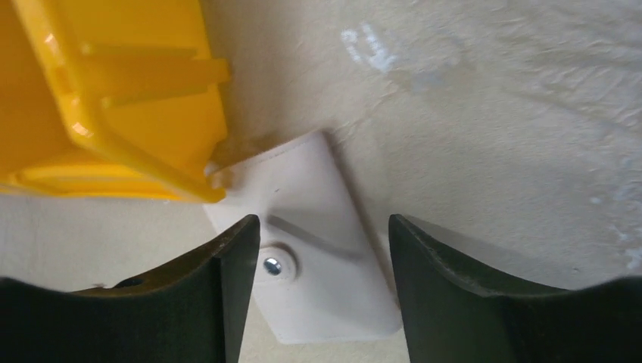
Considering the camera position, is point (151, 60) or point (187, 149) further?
point (187, 149)

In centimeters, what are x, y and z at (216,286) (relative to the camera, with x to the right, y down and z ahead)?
(-3.1, 2.8, 9.1)

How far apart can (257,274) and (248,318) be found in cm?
5.5

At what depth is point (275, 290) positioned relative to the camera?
0.594ft

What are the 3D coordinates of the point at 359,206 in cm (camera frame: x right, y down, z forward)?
(1.6, 0.9, 15.8)

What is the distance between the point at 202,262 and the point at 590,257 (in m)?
0.146

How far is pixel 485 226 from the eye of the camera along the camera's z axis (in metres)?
0.140

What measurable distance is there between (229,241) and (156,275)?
0.029 metres

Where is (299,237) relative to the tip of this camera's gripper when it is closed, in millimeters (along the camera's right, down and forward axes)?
(-12, 10, 15)

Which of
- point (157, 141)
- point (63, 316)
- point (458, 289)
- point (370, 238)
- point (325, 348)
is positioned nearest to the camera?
point (63, 316)

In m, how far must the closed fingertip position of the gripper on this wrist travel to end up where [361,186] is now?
0.024

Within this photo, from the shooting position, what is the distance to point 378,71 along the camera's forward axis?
133 mm

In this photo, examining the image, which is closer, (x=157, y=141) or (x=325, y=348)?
(x=157, y=141)

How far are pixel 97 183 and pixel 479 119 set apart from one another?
0.173 metres

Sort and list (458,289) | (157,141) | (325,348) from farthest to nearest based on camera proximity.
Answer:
(325,348), (157,141), (458,289)

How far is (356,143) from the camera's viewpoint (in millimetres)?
147

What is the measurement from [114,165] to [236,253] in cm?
7.9

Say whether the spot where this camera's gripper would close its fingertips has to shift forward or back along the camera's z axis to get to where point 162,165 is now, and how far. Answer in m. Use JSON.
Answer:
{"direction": "back", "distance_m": 0.029}

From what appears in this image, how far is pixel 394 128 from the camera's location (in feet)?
0.457

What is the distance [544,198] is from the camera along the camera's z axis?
0.128m

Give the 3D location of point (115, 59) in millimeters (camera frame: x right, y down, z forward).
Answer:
(-66, -40, 101)

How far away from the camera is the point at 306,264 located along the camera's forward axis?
170 mm

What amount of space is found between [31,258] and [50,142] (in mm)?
173

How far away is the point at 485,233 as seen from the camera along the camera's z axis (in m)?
0.141

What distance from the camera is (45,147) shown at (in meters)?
0.177

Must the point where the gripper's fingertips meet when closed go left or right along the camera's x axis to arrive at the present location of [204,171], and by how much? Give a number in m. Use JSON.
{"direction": "left", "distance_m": 0.054}
